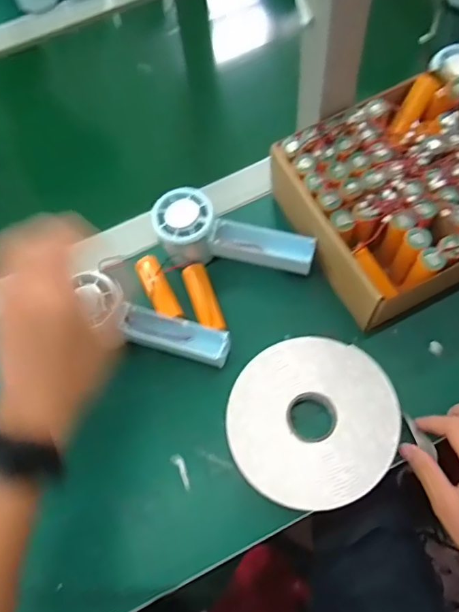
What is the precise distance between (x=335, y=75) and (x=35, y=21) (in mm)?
454

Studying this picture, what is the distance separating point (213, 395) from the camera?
0.443 metres

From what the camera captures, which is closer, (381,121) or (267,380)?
(267,380)

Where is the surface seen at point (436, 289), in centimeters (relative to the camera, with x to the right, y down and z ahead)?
(17.4, -1.2, 40.4)

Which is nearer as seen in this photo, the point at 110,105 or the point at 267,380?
the point at 267,380

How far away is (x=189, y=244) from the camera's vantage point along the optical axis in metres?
0.454

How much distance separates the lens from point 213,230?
0.462 meters

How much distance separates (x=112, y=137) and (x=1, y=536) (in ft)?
3.049

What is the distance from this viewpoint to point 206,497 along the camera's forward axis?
411 millimetres

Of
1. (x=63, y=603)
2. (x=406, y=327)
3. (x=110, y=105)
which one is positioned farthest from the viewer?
(x=110, y=105)

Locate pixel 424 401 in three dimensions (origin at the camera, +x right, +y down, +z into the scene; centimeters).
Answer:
(17.6, 8.7, 42.6)

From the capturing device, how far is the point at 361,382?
1.360 ft

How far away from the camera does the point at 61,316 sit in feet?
1.116

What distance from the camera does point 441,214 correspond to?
0.416 meters

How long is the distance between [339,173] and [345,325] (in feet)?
0.454

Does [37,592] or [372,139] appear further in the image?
[372,139]

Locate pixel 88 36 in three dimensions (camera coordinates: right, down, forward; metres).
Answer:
(-0.255, -0.490, 0.945)

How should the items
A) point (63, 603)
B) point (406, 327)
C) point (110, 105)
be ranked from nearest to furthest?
point (63, 603)
point (406, 327)
point (110, 105)

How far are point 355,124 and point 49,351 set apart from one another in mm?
331

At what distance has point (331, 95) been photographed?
446 mm

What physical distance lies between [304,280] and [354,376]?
0.371 feet

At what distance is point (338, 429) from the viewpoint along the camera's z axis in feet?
1.330

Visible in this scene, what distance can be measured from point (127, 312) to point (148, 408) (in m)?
0.087
